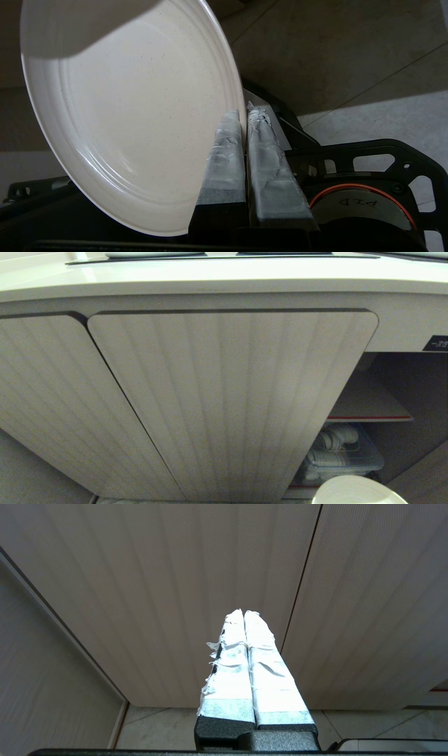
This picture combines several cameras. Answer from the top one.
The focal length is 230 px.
Operator: What's the depth of pixel (432,76) in this frame (centimeters)? Digits only.
Robot: 52.8
Operator: Along the viewing direction, how far away is pixel (428,80) (centimeters)? Digits only.
Robot: 53.4
Operator: i need the depth for pixel (368,64)
Answer in centimeters. Digits only.
Robot: 57.8
Operator: Along the optical axis, what's the offset from pixel (351,50) to pixel (295,98) (centimeters)? Digits only.
Robot: 9.9
Operator: Pixel (435,94) — depth (centimeters)? Digits only.
Robot: 53.6
Operator: Compute the depth of pixel (395,19) in camera coordinates. Answer in centimeters. Digits only.
Robot: 52.7
Operator: In three-dimensional space, how far apart are pixel (351,50) and pixel (428,80) (centimeters)? Digits only.
Robot: 19.1
